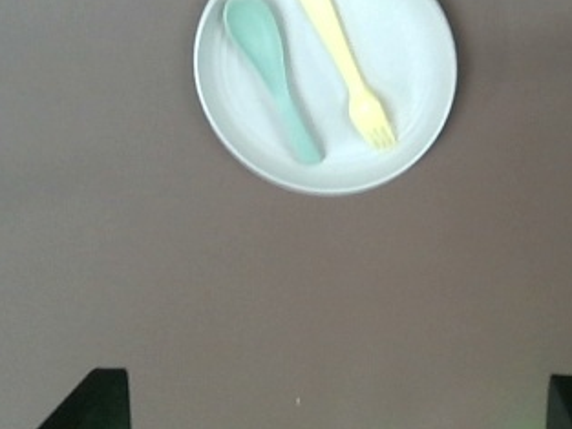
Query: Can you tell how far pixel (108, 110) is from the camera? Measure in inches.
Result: Depth: 22.9 inches.
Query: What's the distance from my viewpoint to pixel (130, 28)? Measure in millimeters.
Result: It's 548 millimeters away.
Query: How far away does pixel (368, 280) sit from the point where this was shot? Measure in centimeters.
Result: Pixel (368, 280) sits about 61.5 centimeters away.
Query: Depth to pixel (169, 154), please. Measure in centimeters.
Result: Somewhere near 59.0 centimeters.
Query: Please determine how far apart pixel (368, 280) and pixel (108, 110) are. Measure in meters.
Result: Looks like 0.255 meters.
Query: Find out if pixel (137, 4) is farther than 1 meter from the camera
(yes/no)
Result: no
